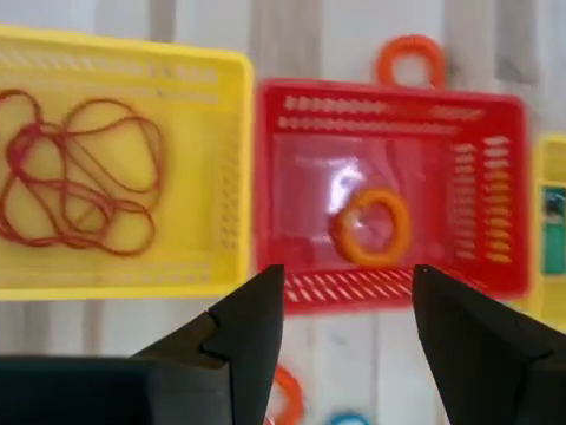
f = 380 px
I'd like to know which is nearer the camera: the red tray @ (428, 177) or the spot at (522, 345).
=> the spot at (522, 345)
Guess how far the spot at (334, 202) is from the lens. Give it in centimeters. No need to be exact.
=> 24 centimeters
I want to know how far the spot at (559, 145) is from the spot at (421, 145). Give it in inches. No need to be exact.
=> 3 inches
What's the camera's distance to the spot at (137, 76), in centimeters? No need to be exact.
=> 20 centimeters
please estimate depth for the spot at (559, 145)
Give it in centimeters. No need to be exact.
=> 21 centimeters
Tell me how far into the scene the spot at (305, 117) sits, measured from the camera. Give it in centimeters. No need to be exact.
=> 22 centimeters
